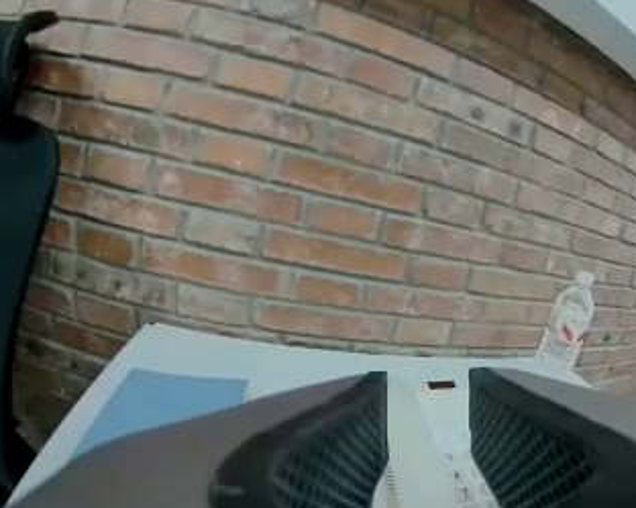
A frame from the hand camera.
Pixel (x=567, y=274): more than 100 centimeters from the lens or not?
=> Nope
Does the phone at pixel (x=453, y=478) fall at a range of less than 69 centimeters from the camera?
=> Yep
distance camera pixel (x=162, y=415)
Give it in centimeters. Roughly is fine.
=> 33 centimeters
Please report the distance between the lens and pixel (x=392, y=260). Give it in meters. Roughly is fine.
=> 0.52 meters
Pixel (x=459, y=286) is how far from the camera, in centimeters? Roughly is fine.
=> 54 centimeters
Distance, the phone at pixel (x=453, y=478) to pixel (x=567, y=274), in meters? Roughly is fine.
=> 0.52 meters
